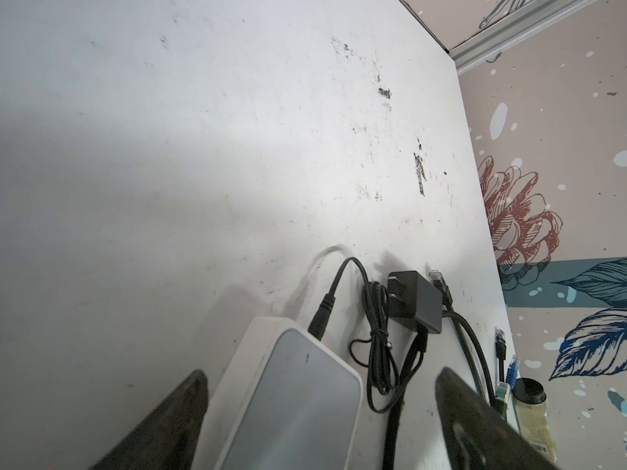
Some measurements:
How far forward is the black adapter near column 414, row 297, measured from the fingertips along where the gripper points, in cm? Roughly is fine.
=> 9 centimetres.
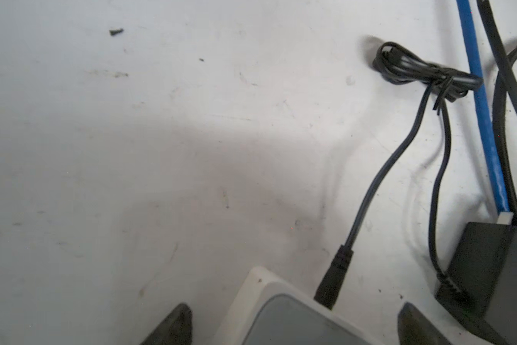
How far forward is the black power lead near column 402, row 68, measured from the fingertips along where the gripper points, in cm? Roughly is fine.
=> 8 centimetres.
